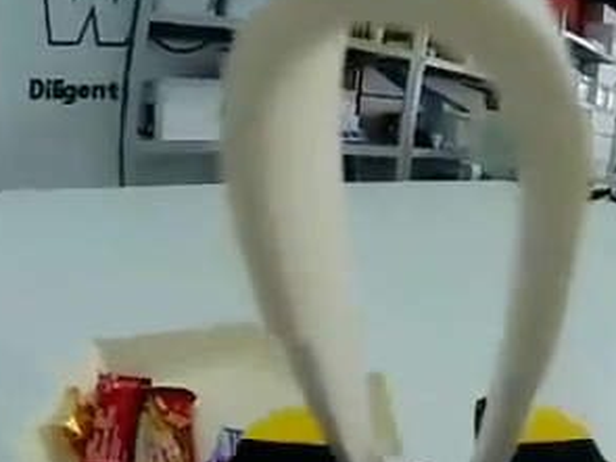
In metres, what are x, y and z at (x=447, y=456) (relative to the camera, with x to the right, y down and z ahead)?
(0.075, 0.135, 0.226)

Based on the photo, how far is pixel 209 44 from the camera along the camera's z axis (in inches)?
90.04

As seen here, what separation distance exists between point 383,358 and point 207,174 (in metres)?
2.26

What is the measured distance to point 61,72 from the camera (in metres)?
1.94

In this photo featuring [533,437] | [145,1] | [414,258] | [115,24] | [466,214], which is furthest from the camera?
[115,24]

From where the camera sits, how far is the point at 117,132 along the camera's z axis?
2208mm

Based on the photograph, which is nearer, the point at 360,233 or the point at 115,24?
the point at 360,233

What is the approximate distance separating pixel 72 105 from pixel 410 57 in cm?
184.1

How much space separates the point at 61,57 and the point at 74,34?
13.2cm

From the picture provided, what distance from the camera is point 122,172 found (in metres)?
2.29

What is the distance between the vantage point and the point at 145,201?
0.73m

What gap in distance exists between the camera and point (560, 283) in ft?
0.15

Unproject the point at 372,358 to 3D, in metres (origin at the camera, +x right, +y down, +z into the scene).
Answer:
(0.047, 0.099, 0.332)

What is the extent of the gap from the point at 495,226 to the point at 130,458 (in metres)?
0.71

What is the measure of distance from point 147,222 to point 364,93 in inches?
95.89

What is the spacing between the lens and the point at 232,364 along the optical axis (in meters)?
0.29

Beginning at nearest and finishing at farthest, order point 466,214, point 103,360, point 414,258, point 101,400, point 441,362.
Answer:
1. point 101,400
2. point 103,360
3. point 441,362
4. point 414,258
5. point 466,214

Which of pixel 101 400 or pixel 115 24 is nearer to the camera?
pixel 101 400

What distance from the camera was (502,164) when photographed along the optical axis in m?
2.65

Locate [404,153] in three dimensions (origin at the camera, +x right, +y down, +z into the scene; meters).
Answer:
(0.511, -0.416, 2.307)

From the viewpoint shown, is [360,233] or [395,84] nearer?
[360,233]

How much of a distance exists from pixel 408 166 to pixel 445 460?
7.311ft

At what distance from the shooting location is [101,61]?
203.6 centimetres
